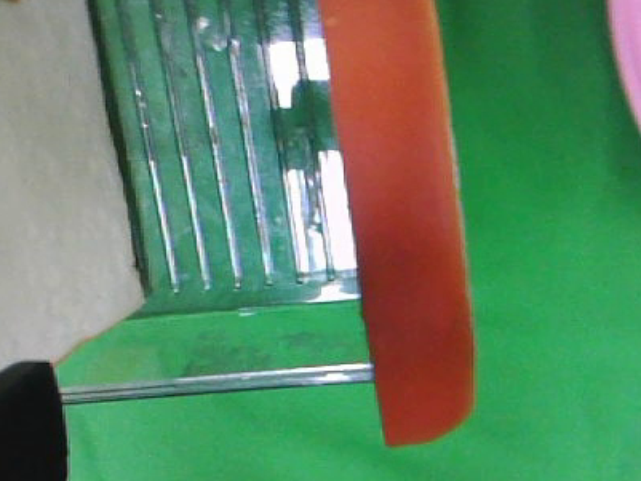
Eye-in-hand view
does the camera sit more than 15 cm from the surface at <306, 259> yes
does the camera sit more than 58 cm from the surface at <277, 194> no
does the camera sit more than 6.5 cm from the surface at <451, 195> yes
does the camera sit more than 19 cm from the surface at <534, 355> yes
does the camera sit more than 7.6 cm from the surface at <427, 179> yes
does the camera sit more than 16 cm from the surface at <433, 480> yes
